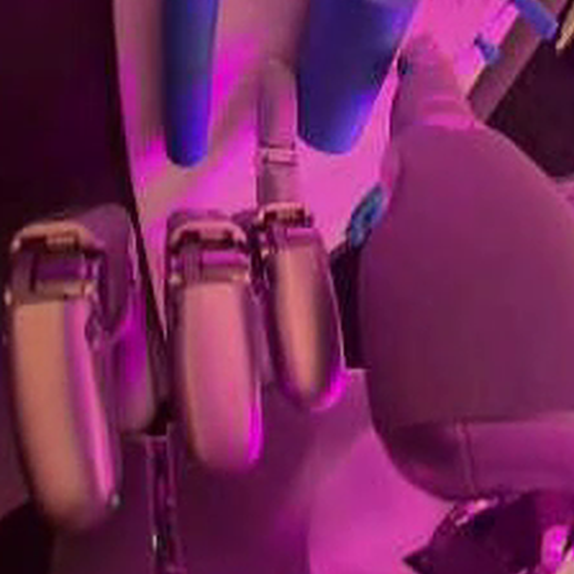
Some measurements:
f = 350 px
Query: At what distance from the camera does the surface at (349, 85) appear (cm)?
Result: Depth: 10.8 cm.
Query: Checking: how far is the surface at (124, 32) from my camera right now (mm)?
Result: That's 73 mm.
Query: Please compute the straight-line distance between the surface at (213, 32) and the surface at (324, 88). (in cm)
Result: Best guess: 5.0 cm.
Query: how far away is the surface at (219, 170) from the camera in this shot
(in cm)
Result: Somewhere near 14.5 cm.
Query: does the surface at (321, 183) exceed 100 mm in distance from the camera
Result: Yes
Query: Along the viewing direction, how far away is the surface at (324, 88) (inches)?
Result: It's about 4.4 in away.
